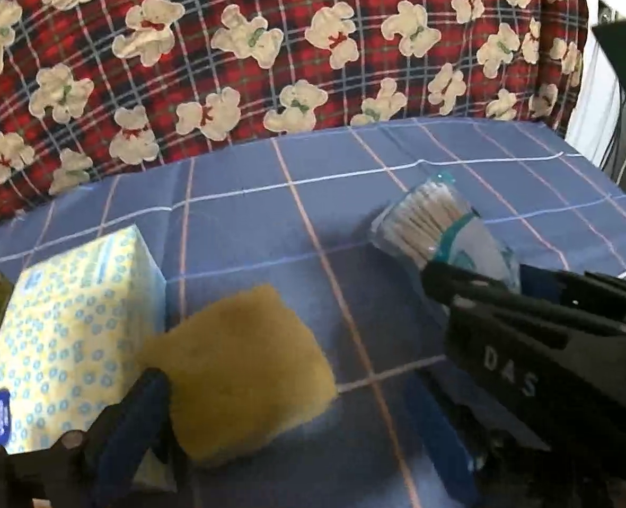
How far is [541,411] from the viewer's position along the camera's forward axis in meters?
0.052

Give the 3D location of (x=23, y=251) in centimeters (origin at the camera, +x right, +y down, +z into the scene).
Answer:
(-29.9, -1.2, 23.7)

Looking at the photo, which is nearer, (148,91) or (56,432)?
(56,432)

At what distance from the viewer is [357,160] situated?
11.86 inches

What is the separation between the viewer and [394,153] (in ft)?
1.010

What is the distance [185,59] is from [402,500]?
37.2cm

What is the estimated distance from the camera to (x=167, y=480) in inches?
3.86

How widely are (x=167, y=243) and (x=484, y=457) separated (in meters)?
0.228

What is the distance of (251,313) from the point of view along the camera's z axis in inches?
4.81

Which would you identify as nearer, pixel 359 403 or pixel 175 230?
pixel 359 403

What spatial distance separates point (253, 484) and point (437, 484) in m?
0.079

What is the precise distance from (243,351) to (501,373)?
0.280 ft

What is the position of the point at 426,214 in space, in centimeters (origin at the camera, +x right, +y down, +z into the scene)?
(6.2, -2.2, 16.8)

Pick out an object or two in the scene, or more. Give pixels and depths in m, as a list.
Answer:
- yellow sponge (243, 367): 0.107 m
- yellow-and-blue tissue pack (73, 324): 0.105 m
- blue checked cloth (349, 505): 0.101 m
- swab bag (428, 224): 0.165 m

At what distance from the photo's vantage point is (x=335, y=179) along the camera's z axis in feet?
0.904

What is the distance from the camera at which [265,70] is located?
0.301m

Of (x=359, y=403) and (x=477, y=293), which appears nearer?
(x=477, y=293)

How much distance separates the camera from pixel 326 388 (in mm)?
107
